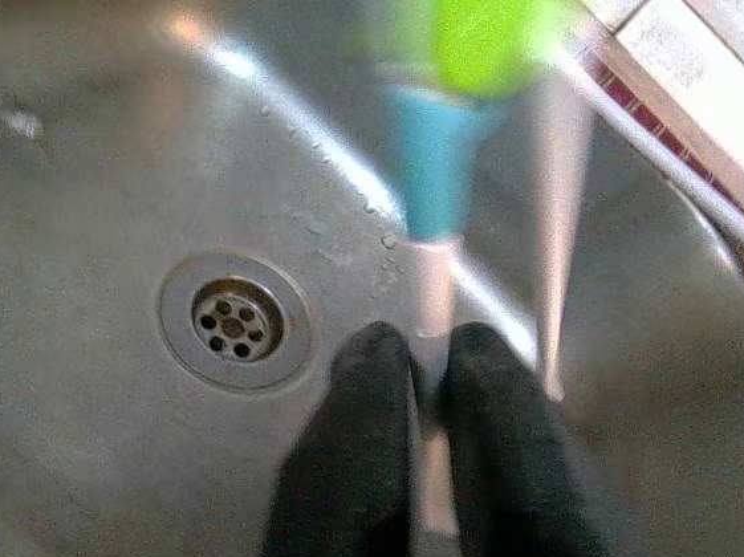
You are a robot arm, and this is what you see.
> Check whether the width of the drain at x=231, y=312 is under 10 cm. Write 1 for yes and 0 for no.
1
